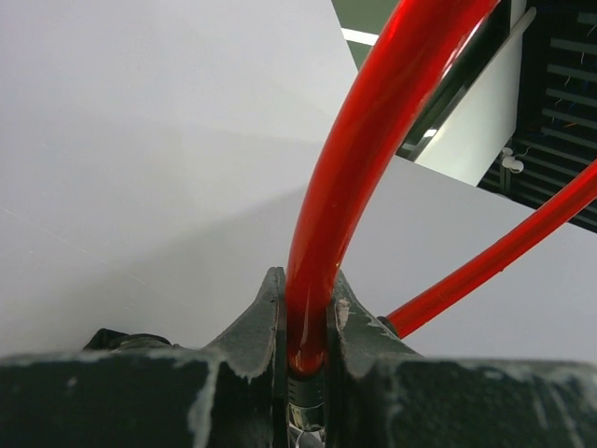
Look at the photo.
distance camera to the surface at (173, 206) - 803 mm
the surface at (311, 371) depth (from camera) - 121 mm
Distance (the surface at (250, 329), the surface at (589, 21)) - 2133 mm
